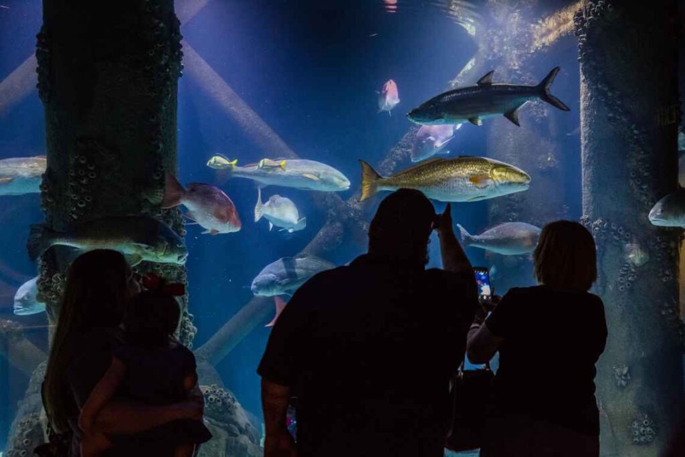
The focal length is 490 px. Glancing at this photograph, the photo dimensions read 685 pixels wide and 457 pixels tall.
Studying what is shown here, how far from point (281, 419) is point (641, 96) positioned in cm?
555

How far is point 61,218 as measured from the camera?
3.73m

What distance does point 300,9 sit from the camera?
38.0 feet

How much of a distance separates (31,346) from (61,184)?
620 cm

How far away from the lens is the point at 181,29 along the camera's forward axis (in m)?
11.9

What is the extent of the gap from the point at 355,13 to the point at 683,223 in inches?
363

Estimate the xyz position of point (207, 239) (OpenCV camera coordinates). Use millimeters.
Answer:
(-3300, 261, 12000)

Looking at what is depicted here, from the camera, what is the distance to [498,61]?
9797mm

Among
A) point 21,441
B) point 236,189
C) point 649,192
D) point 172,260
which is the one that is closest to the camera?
point 172,260

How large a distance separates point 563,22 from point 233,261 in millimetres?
8725

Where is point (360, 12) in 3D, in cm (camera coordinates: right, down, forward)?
(42, -509, 1161)

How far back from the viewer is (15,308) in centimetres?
743

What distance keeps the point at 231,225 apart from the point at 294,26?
8.80m

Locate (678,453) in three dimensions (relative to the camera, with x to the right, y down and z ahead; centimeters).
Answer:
(68, 45, 99)

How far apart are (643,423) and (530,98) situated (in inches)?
146

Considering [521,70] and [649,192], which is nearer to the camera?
[649,192]

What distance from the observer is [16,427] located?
5.27m

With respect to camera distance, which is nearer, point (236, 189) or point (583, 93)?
point (583, 93)

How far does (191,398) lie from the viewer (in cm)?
217

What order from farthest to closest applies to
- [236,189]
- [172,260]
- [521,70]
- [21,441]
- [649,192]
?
[236,189] → [521,70] → [649,192] → [21,441] → [172,260]

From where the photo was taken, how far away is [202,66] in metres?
11.0

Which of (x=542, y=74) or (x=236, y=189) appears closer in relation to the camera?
(x=542, y=74)

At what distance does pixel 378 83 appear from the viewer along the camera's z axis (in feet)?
41.9
